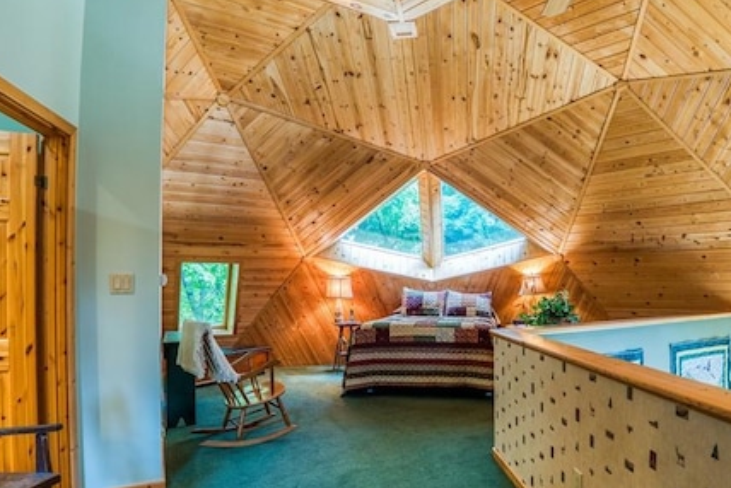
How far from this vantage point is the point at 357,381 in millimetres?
5068

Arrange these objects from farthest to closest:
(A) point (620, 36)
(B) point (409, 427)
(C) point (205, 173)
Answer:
(C) point (205, 173), (B) point (409, 427), (A) point (620, 36)

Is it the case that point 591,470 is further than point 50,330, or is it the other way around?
point 50,330

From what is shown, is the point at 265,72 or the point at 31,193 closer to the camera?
the point at 31,193

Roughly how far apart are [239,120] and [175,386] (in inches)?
96.2

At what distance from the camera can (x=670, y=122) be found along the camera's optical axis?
11.0 ft

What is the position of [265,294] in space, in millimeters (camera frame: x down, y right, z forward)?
(722, -1316, 6661)

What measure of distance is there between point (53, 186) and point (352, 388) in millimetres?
3365

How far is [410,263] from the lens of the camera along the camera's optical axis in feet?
24.5

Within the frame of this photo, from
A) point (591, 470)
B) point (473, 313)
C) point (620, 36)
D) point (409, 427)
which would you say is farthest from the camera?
point (473, 313)

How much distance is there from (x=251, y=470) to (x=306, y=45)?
3.08 m

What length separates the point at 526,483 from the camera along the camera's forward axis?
2414mm

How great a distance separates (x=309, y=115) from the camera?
455 centimetres

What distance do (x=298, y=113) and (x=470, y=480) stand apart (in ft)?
11.3

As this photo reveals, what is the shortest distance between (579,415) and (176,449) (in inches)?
116

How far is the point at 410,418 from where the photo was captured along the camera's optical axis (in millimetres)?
4071

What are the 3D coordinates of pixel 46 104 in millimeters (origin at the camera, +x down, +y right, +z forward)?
(-652, -1500, 2559)

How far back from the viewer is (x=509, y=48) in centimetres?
352

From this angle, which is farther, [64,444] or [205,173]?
[205,173]

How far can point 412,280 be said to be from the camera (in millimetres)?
7186

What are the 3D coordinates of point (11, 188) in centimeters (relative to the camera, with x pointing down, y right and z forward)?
(-26, -175, 267)

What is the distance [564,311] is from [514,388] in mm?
2528

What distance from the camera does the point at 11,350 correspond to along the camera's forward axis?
2.60m
